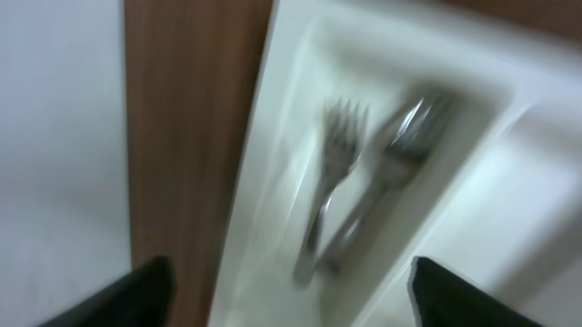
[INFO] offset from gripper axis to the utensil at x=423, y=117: 83 mm right and 21 mm up
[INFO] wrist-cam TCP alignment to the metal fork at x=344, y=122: 37 mm right and 12 mm up
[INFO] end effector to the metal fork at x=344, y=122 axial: 123 mm
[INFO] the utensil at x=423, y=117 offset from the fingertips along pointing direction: 106 mm
